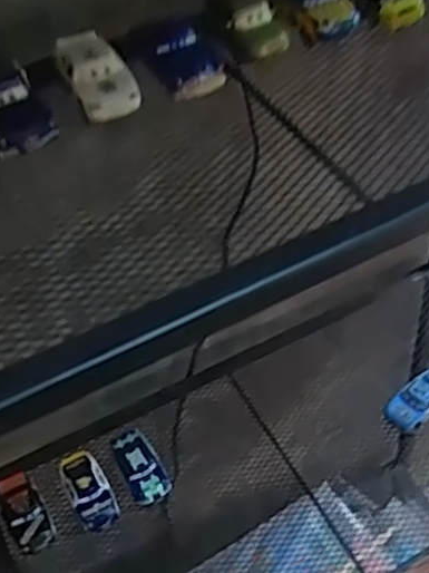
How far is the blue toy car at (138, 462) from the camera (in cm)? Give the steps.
Edge pixels: (124, 431), (157, 502)
Real span ~ 7.3 cm
Apparent span = sqrt((157 - 124)**2 + (502 - 431)**2) = 78 px
Focal length ~ 740 px
Depth = focal length * real span / apparent span = 740 * 7.3 / 78 = 69.3 cm
